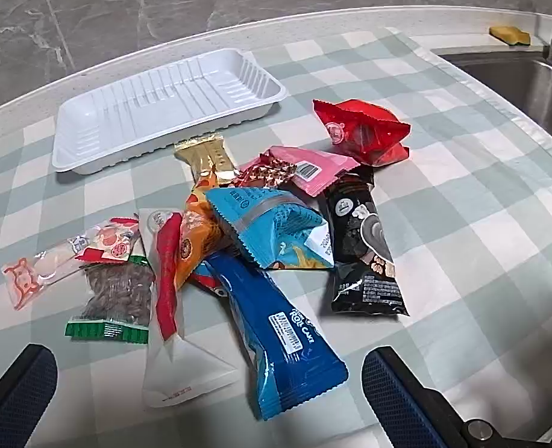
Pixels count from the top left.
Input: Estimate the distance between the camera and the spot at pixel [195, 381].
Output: 8.4 inches
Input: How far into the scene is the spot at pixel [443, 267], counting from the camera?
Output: 10.9 inches
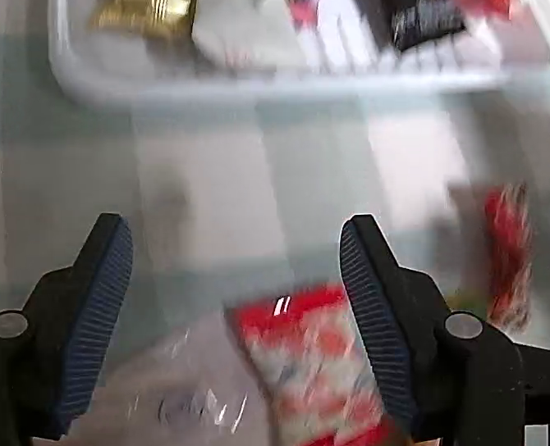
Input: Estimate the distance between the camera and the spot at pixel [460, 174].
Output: 9.9 inches
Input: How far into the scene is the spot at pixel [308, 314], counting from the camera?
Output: 7.7 inches
